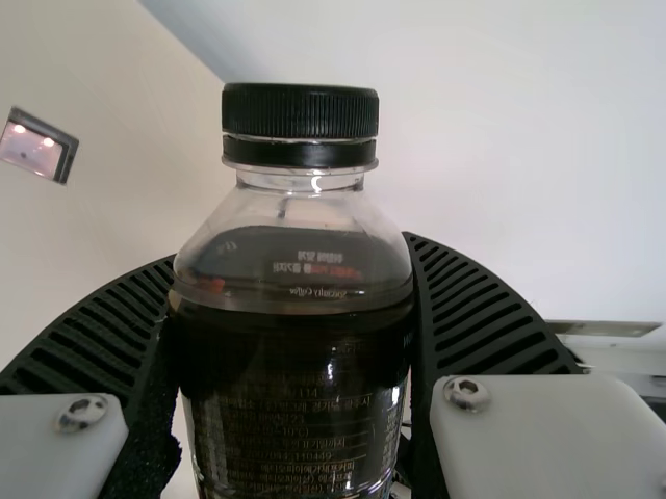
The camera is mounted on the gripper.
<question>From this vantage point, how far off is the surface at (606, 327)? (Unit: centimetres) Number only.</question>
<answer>140.3</answer>
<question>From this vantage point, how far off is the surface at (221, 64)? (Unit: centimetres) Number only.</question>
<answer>63.7</answer>
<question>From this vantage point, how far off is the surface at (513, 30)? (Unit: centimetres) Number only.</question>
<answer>52.7</answer>
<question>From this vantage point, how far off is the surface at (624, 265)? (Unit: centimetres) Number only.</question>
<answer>111.0</answer>
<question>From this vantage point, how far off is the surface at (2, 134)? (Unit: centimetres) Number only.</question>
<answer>36.3</answer>
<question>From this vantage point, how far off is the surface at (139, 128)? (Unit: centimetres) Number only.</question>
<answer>49.0</answer>
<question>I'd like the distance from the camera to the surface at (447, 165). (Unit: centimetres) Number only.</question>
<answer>82.6</answer>
